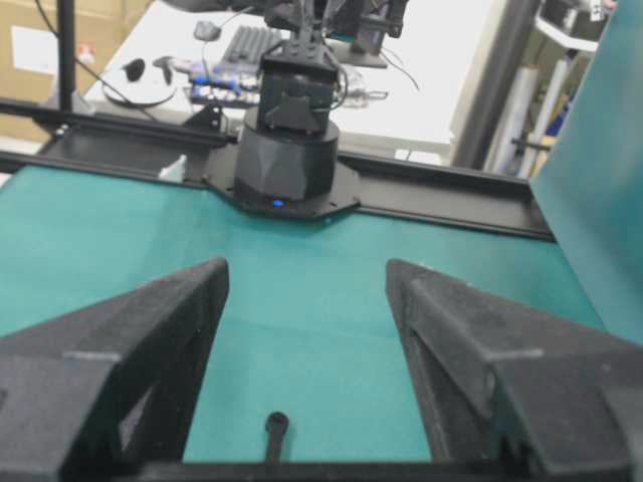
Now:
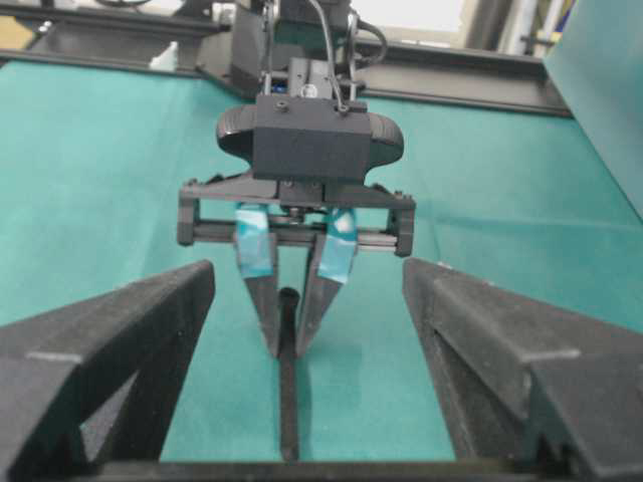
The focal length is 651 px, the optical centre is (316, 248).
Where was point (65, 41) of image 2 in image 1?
[80, 145]
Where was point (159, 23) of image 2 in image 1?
[169, 131]
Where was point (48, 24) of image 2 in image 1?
[65, 127]
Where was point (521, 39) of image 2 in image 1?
[512, 142]
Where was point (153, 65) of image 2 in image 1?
[161, 176]
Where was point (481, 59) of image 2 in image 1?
[470, 178]
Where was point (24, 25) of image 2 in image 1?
[42, 127]
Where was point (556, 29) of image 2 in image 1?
[547, 133]
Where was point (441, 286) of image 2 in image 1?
on the gripper
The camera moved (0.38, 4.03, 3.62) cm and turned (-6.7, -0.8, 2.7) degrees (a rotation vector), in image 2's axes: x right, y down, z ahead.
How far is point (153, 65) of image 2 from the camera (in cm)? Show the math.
Same point in image 1: (161, 176)
Lens distortion: small
With the camera's turn undone = (161, 176) rotated by (6.7, 0.8, -2.7) degrees = (163, 105)
Shift in y = 105 - 65 = 40 px
Pixels from centre = 105 - 248 = -143 px
Depth = (focal length * move down - pixels from centre * move ahead) / shift = (651 * 4.03 - (-143) * 3.62) / 40 = (2623.53 - (-517.66)) / 40 = 3141.19 / 40 = 78.5 cm
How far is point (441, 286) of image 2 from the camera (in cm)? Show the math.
Same point in image 1: it moves with the camera, so can't triangulate
Estimated depth ≈ 12.7 cm
